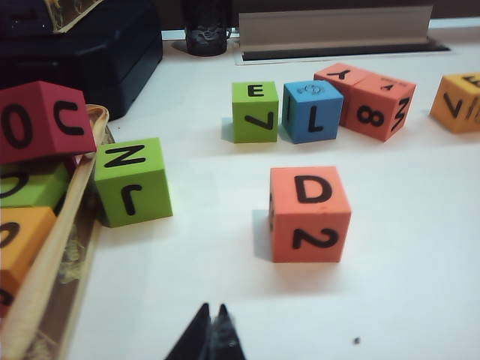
In a 1x2 grid whose cells are indexed by increasing x, which cell contains the yellow-orange block near (455, 108), column 1 or column 0?

column 1

Pulled directly away from the camera, would the green block near (253, 99) lead the way ahead of the red-orange block near (309, 217)?

yes

With the camera turned upside down around its lens axis, which side of the green block near (253, 99) would the yellow-orange block near (455, 108) be on, left or right?

left

Would it be correct to say the red-orange block near (309, 217) sits farther from the lens than the green block near (253, 99)?

no

